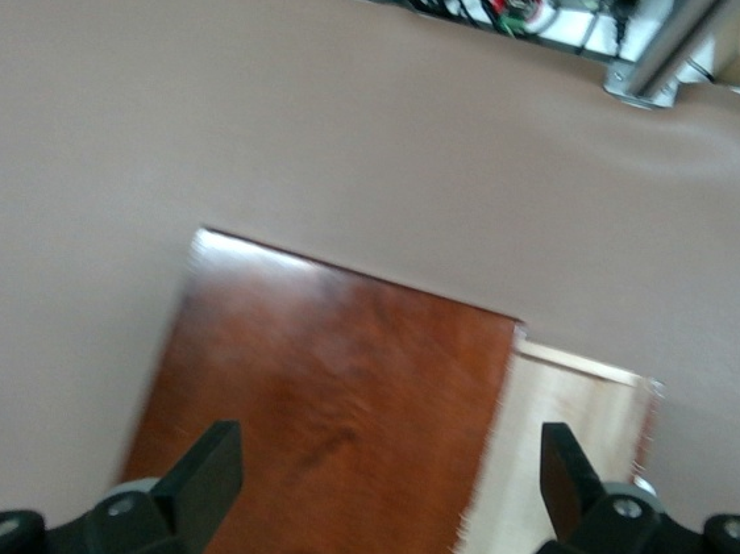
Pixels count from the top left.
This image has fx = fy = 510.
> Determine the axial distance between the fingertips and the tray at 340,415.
199 mm or so.
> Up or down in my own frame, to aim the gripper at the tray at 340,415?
You'd move down.
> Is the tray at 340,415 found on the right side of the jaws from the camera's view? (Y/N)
N
